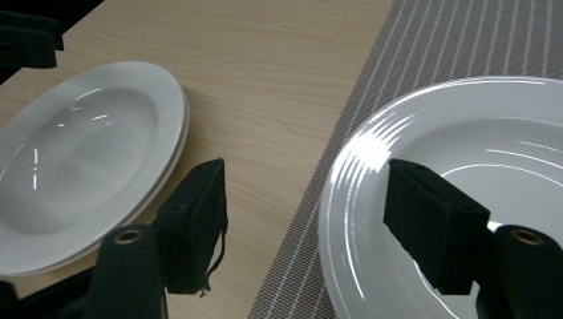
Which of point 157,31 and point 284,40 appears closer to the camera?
point 284,40

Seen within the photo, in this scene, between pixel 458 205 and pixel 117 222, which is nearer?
pixel 458 205

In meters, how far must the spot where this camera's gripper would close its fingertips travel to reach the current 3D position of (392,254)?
0.10

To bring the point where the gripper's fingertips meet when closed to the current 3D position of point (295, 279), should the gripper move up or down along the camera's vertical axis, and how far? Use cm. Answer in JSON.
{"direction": "down", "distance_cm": 7.2}

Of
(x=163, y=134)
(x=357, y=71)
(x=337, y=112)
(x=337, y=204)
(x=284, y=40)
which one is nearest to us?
(x=337, y=204)

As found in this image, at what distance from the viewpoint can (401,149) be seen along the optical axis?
0.19 metres

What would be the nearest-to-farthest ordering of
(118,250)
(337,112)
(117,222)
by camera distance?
1. (118,250)
2. (117,222)
3. (337,112)

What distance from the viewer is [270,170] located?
0.24 meters

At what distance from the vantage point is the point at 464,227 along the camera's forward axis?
0.07 metres

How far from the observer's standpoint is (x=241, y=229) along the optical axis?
0.22 meters

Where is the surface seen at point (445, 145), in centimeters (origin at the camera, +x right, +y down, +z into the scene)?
(11.3, -0.9, 19.7)

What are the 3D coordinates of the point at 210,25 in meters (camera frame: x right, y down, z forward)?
(-0.095, -0.179, 0.386)

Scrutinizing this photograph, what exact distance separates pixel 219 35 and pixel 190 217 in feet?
1.15

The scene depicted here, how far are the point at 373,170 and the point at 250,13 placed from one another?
0.30 metres

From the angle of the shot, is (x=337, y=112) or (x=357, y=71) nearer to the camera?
(x=337, y=112)

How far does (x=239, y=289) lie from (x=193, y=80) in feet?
0.77

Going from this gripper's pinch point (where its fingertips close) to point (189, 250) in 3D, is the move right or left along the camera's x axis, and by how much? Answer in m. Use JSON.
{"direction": "left", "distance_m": 0.031}

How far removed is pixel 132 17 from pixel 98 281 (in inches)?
20.06

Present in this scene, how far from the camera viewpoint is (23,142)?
0.912 ft

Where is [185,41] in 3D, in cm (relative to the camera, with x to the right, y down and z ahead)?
(-12.6, -15.4, 37.8)

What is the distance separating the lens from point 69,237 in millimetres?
205

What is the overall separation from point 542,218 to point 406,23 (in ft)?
0.73

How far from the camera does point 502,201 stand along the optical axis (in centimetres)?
18.1

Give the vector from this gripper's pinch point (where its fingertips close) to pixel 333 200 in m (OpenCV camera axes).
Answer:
(0.023, 0.018, 0.064)

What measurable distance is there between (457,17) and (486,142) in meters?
0.17

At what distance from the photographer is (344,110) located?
25.5 cm

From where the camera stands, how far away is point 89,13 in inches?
19.56
